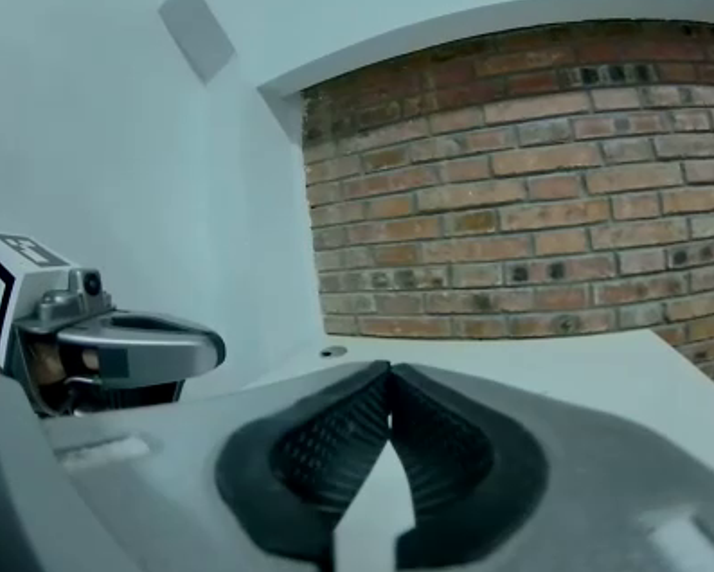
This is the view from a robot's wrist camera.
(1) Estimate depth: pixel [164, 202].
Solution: 531 mm
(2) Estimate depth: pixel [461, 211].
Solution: 555 mm
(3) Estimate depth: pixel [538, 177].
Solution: 463 mm
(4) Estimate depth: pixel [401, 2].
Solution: 356 mm
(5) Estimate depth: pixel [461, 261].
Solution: 580 mm
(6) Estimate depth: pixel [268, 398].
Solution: 80 mm
